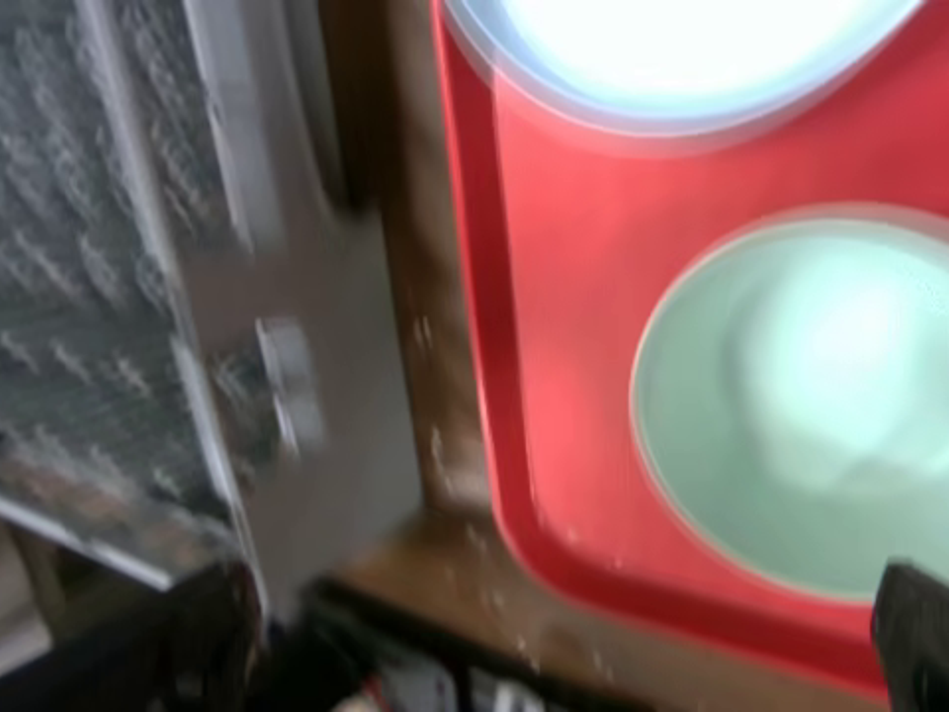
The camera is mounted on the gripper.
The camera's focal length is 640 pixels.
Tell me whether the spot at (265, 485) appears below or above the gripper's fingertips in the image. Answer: above
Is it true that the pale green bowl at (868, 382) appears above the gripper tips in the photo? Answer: yes
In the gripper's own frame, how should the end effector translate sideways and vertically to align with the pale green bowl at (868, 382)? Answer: 102 mm to the right / 27 mm down
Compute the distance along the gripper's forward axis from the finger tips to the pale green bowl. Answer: 122 mm
